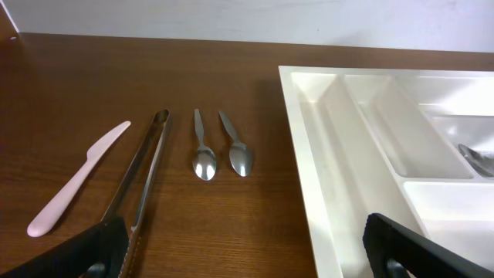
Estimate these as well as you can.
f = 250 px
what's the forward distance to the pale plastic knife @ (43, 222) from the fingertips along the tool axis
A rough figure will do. 11 centimetres.
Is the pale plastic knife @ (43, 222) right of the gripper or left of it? Left.
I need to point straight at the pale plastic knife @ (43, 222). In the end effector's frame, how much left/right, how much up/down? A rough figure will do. 19 centimetres left / 10 centimetres down.
